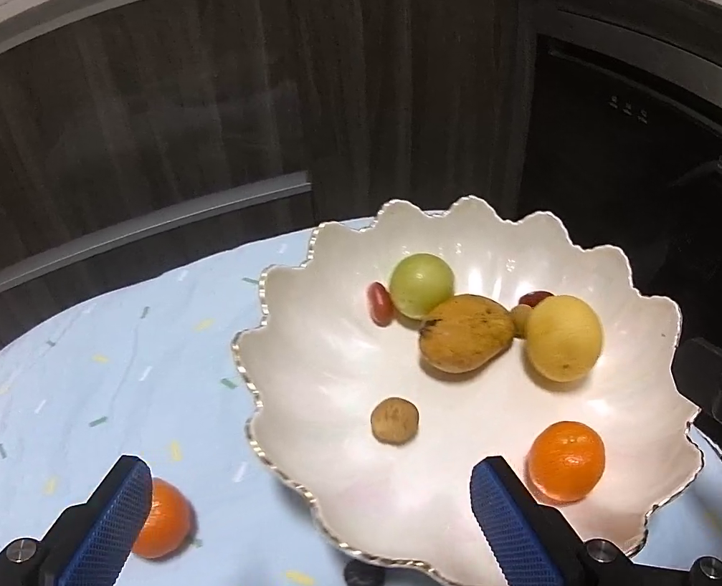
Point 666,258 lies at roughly 540 mm from the camera.
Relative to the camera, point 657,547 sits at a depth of 190 mm.
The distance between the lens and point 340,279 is 324 mm.
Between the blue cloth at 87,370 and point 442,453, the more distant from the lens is the blue cloth at 87,370.
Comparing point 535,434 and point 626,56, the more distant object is point 626,56.
